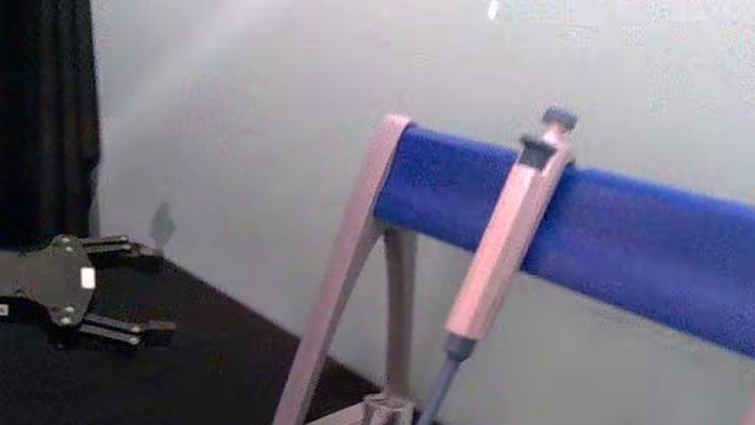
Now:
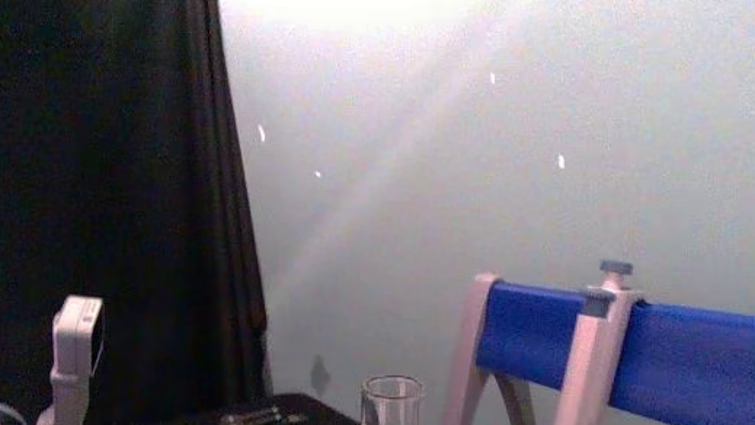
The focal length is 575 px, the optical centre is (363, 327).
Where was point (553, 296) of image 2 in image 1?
[476, 147]
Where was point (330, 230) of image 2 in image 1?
[198, 50]
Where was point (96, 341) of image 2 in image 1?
out of view
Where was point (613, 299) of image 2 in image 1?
[553, 151]
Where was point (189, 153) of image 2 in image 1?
out of view
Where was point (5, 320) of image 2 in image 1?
out of view
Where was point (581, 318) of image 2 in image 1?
[516, 167]
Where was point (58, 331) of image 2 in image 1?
out of view
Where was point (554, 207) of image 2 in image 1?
[474, 61]
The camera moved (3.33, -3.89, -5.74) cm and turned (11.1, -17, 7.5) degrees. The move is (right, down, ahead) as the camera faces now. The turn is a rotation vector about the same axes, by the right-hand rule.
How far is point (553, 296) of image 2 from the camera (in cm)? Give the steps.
Same point in image 1: (476, 147)
Lens distortion: small
Corrected for the turn = (476, 147) rotated by (-11.1, 17, -7.5) degrees = (640, 227)
Disparity in x = 640 - 553 = 87 px
Pixels from centre = 640 - 363 = 277 px
Depth = (focal length * move right - pixels from centre * move ahead) / disparity = (575 * 3.33 - 277 * (-5.74)) / 87 = (1914.75 - (-1589.98)) / 87 = 3504.73 / 87 = 40.3 cm
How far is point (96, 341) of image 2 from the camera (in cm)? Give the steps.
Same point in image 1: out of view, so can't triangulate
Depth ≈ 39.4 cm
